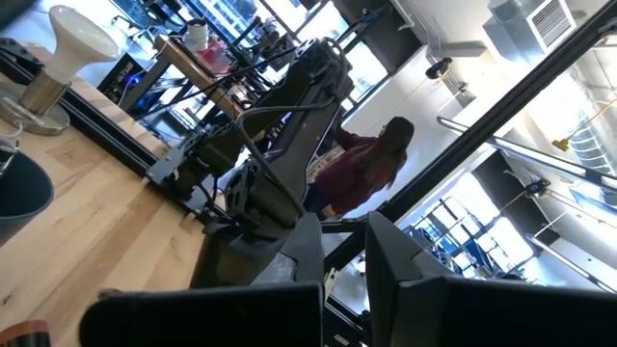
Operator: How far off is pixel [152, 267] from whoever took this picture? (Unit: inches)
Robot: 17.6
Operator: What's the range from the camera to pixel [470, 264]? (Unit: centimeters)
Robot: 458.2
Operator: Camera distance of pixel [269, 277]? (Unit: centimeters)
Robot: 6.4
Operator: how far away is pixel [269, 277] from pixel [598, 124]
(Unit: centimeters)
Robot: 364.5
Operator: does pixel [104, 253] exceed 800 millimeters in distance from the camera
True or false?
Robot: False.
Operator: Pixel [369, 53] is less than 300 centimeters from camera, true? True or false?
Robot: False.
